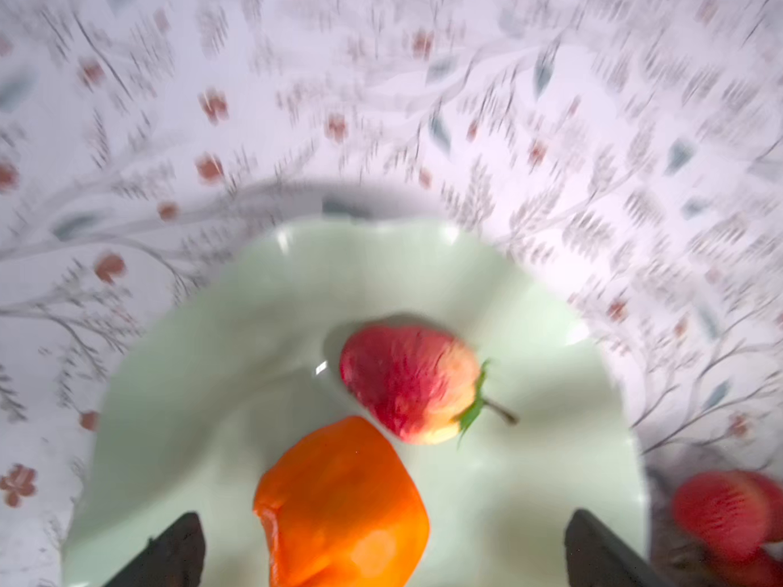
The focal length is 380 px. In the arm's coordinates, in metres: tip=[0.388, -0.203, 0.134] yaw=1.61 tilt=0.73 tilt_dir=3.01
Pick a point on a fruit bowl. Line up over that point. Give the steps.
Fruit bowl: at (226, 384)
Where the gripper would land: (360, 498)
Gap right in the picture ≈ -0.057 m
Gap up in the picture ≈ 0.040 m
Picture right, in the arm's axes = (cos(yaw), sin(yaw)) = (cos(1.61), sin(1.61)) = (-0.039, 0.999)
Picture up, in the arm's axes = (-sin(yaw), cos(yaw)) = (-0.999, -0.039)
Move = gap right · picture right + gap up · picture up = -0.057 · (-0.039, 0.999) + 0.040 · (-0.999, -0.039) = (-0.038, -0.059) m
Target = tip + move = (0.388, -0.203) + (-0.038, -0.059) = (0.350, -0.262) m
Distance to move = √((-0.038)² + (-0.059)²) = 0.070 m
Already lined up (within 0.02 m)? 0.070 ≥ 0.02, so no
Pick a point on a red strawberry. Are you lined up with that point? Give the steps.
Red strawberry: at (718, 507)
Where the gripper would land: (360, 498)
Gap right in the picture ≈ 0.190 m
Gap up in the picture ≈ -0.016 m
Picture right, in the arm's axes = (cos(yaw), sin(yaw)) = (cos(1.61), sin(1.61)) = (-0.039, 0.999)
Picture up, in the arm's axes = (-sin(yaw), cos(yaw)) = (-0.999, -0.039)
Move = gap right · picture right + gap up · picture up = 0.190 · (-0.039, 0.999) + (-0.016) · (-0.999, -0.039) = (0.009, 0.190) m
Target = tip + move = (0.388, -0.203) + (0.009, 0.190) = (0.397, -0.013) m
Distance to move = √(0.009² + 0.190²) = 0.190 m
Lined up (within 0.02 m)? 0.190 ≥ 0.02, so no
